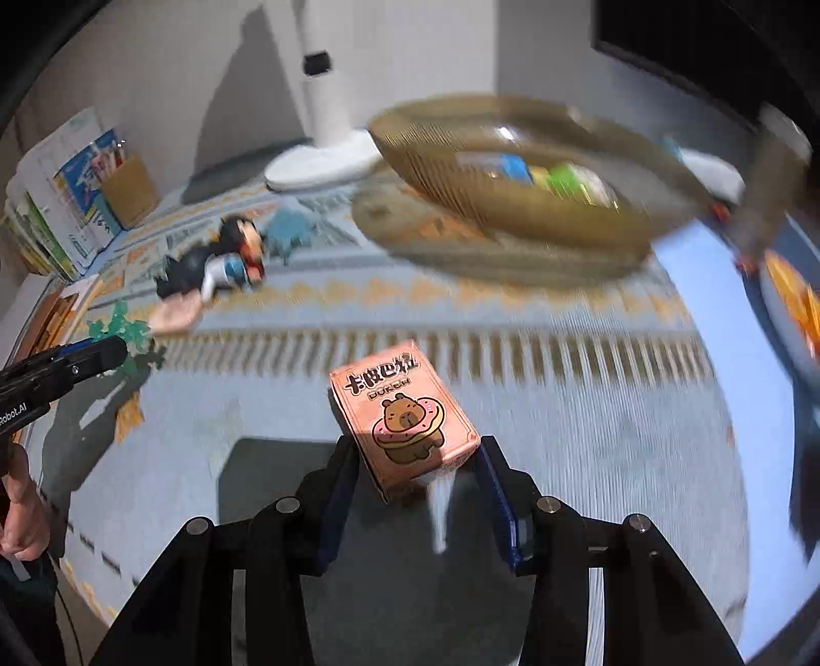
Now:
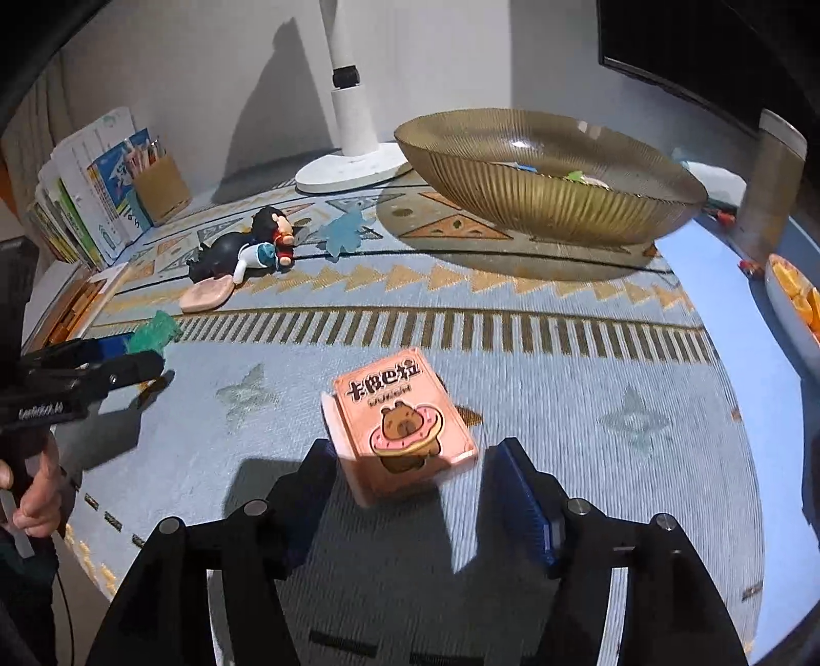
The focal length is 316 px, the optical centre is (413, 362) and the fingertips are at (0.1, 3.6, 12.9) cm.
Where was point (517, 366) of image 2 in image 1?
[507, 392]
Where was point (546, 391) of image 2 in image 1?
[536, 419]
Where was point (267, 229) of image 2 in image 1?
[233, 241]
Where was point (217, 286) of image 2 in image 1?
[185, 307]
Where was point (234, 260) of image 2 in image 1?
[201, 277]
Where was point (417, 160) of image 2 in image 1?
[393, 161]
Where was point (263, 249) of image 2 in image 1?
[230, 265]
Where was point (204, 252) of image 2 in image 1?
[171, 268]
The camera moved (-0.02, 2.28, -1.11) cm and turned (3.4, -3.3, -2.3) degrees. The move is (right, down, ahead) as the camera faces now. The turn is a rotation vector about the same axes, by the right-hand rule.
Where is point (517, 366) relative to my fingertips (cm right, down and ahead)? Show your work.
In image 1: (507, 392)
Lens distortion: small
Corrected for the turn = (507, 392) rotated by (-3.4, 3.3, 2.3) degrees = (526, 416)
Parallax in y = 416 - 366 = 50 px
Pixels from centre = 416 - 362 = 54 px
Depth = (focal length * move down - pixels from centre * move ahead) / parallax = (316 * 2.28 - 54 * (-1.11)) / 50 = (720.48 - (-59.94)) / 50 = 780.42 / 50 = 15.6 cm
Right of the camera ≈ 5.4 cm
Down from the camera ≈ 0.2 cm
Offset = (right, down, depth) - fingertips = (5.4, 0.2, 15.6) - (0.1, 3.6, 12.9) = (5.3, -3.4, 2.7) cm
Would closing now pinch that exact spot? no
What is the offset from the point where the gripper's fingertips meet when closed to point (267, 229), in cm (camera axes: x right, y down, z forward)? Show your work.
In image 1: (233, 241)
Lens distortion: significant, but it mostly cancels in the depth
Corrected for the turn = (233, 241) rotated by (-3.4, 3.3, 2.3) degrees = (264, 259)
Parallax in y = 259 - 229 = 30 px
Pixels from centre = 259 - 362 = -103 px
Depth = (focal length * move down - pixels from centre * move ahead) / parallax = (316 * 2.28 - (-103) * (-1.11)) / 30 = (720.48 - 114.33) / 30 = 606.15 / 30 = 20.2 cm
Right of the camera ≈ -10.9 cm
Down from the camera ≈ -9.9 cm
Offset = (right, down, depth) - fingertips = (-10.9, -9.9, 20.2) - (0.1, 3.6, 12.9) = (-11.0, -13.5, 7.3) cm
Would closing now pinch that exact spot? no
